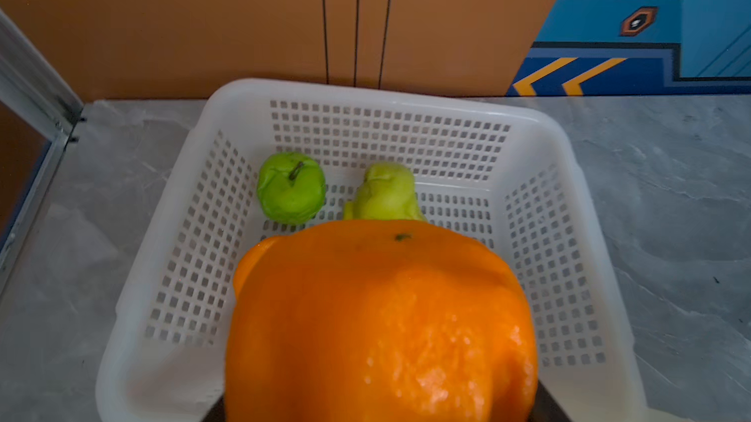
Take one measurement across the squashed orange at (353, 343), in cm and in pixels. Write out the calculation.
Actual size ≈ 5.9 cm
Edge pixels: (227, 343), (534, 343)
Size in the image = 534 - 227 = 307 px
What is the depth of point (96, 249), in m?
0.328
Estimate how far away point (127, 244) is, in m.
0.333
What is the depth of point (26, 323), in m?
0.292
